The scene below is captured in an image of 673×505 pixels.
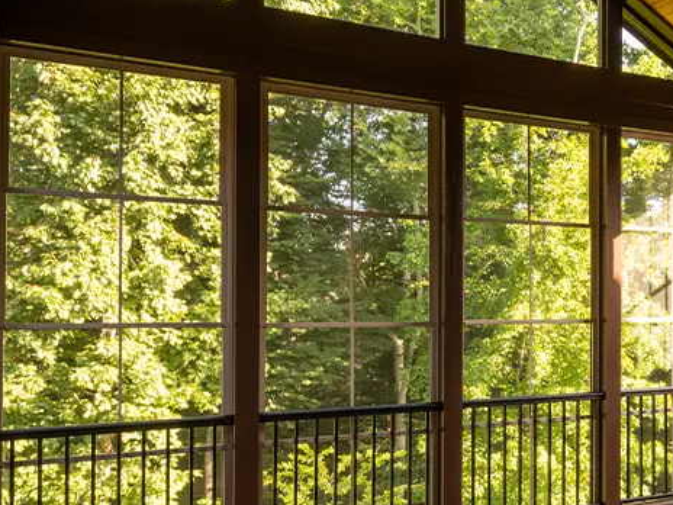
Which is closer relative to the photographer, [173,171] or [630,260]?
[173,171]

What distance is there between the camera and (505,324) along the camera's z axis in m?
5.43

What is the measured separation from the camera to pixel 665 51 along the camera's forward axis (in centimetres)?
580

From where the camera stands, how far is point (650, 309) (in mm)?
5766

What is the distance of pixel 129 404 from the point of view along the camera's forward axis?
468 cm

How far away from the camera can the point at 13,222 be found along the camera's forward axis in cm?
454

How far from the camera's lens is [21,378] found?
4598mm

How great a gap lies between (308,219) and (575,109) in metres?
1.80

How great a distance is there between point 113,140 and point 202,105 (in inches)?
18.3

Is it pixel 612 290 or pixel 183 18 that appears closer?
pixel 183 18

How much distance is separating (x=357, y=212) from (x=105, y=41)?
1.48 meters

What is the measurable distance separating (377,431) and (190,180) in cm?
170

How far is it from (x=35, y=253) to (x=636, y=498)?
3799mm

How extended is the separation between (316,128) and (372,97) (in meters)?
0.36

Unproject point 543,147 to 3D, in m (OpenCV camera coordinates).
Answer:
(1.27, -0.65, 5.51)

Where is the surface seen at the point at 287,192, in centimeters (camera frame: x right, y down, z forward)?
(-23, -32, 497)

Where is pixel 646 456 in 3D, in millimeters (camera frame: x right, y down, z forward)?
(2022, 1353, 5813)

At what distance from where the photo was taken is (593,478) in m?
5.63

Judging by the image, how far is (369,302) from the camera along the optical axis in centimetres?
507

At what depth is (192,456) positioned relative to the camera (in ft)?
15.8

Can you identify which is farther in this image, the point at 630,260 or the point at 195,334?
the point at 630,260
